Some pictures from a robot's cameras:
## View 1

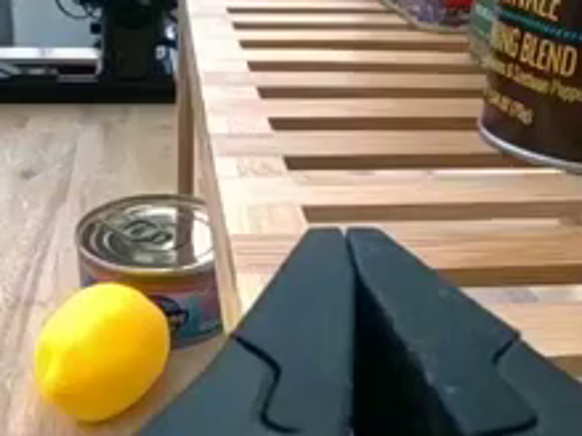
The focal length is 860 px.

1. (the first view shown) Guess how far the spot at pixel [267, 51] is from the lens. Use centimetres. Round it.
28
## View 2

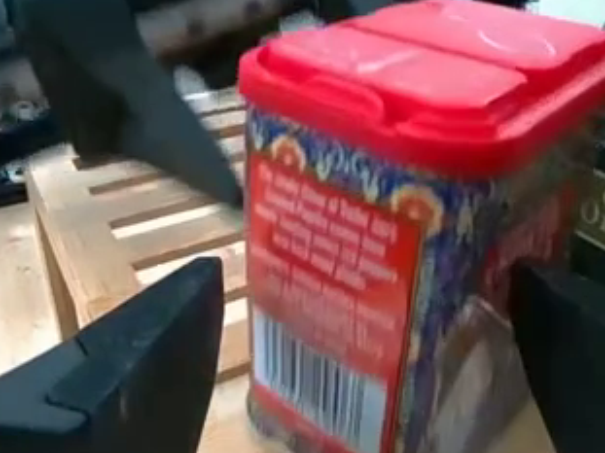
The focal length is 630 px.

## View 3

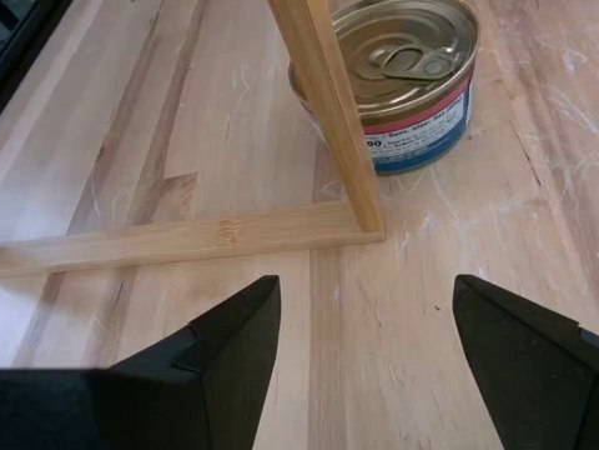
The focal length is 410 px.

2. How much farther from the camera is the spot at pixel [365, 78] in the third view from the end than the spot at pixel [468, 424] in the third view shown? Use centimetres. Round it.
12
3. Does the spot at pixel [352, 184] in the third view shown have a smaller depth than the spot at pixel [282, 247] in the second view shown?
No.
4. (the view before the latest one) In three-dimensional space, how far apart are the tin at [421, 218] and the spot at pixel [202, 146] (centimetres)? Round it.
9
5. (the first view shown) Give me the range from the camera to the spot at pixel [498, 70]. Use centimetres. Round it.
21
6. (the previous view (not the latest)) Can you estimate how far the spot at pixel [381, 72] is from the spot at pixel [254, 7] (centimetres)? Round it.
14
